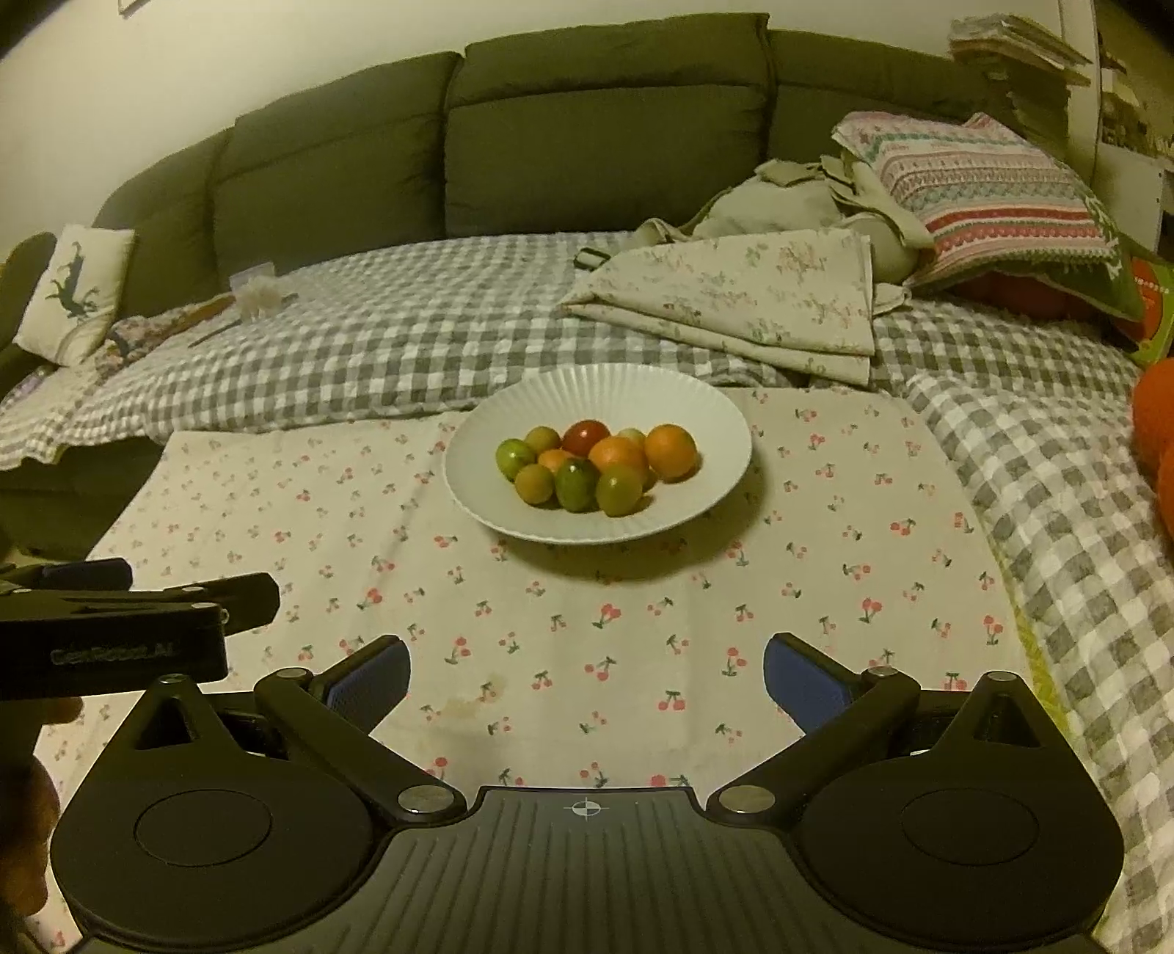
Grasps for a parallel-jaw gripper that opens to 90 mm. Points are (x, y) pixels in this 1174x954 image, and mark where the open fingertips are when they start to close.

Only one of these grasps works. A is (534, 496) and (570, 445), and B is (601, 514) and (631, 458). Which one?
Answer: B

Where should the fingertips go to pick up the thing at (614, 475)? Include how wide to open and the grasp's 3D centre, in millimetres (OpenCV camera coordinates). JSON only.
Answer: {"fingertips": [[549, 473], [652, 486]], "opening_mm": 68, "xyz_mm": [6, -19, 350]}

